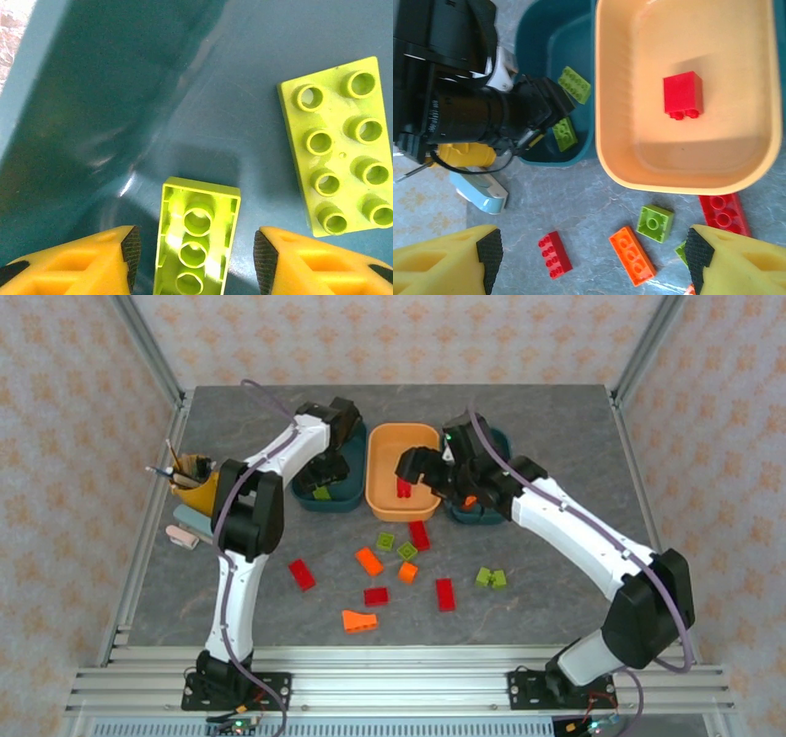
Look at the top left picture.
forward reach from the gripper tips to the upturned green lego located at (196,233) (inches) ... 0.2
